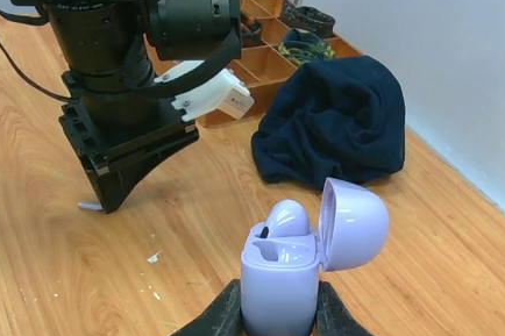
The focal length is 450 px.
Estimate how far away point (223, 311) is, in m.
0.114
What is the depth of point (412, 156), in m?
0.684
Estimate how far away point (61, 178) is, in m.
0.451
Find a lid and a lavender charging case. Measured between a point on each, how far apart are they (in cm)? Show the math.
Lid: at (355, 221), depth ≈ 11.3 cm
Lavender charging case: at (279, 273), depth ≈ 10.8 cm
Difference in the image plane ≈ 2.2 cm
Depth difference = 11.3 - 10.8 = 0.5 cm
Straight-line distance = sqrt(difference in the image plane^2 + depth difference^2) = sqrt(2.2^2 + 0.5^2) = 2.3 cm
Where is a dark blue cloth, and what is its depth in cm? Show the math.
Position in the image: (334, 122)
Edges: (256, 131), (404, 115)
Size in pixels = sqrt((404 - 256)^2 + (131 - 115)^2) = 149 px
Real size ≈ 18.7 cm
Distance from the camera = focal length * real size / size in pixels = 450 * 18.7 / 149 = 56.5 cm
